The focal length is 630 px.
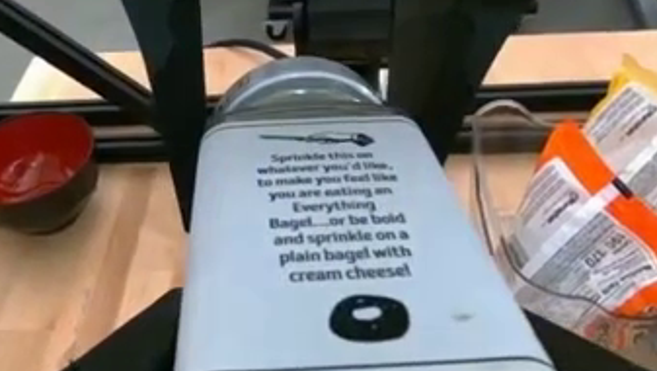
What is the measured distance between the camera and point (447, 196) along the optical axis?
9.9 centimetres

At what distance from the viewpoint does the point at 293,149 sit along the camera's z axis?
110 millimetres

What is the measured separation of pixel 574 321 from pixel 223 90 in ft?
1.335

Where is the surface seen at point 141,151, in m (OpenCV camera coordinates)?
(-0.173, -0.031, 0.567)

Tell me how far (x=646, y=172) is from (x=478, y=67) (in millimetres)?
330

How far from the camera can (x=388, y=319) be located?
7.5 centimetres

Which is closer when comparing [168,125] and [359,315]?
[359,315]

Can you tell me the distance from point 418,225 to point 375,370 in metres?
0.028

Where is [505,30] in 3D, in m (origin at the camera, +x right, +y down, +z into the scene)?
(0.038, -0.033, 0.141)

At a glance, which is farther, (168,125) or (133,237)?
(133,237)

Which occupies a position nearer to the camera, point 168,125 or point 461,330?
point 461,330

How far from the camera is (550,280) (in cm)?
38.1

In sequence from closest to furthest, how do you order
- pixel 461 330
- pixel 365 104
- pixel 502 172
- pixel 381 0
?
pixel 461 330, pixel 365 104, pixel 381 0, pixel 502 172

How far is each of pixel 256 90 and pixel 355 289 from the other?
6.7 cm

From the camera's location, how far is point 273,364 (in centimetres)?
6.9

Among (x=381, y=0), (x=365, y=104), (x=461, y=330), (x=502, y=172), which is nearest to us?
(x=461, y=330)

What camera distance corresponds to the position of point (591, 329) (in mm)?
370

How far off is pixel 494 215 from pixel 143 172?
12.10 inches

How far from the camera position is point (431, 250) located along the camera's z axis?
0.284 feet

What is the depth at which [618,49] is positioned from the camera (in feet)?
2.231

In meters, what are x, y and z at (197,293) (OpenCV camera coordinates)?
(-0.017, 0.014, 0.080)

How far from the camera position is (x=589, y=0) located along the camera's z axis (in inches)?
95.25
